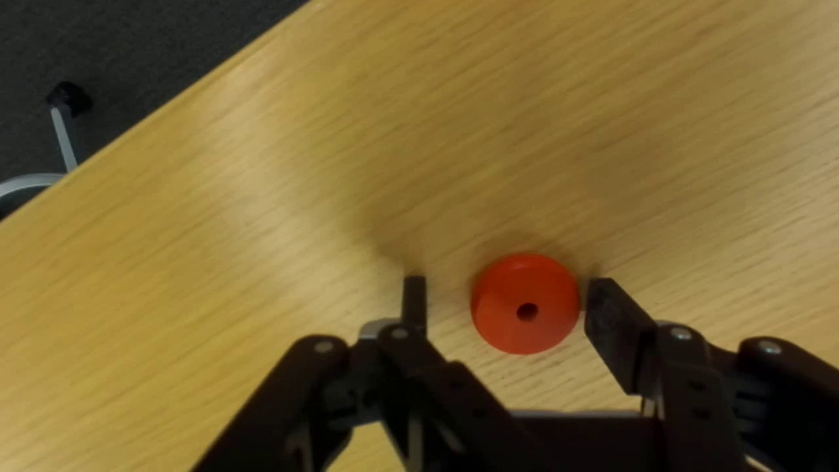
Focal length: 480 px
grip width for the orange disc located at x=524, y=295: 0.04 meters
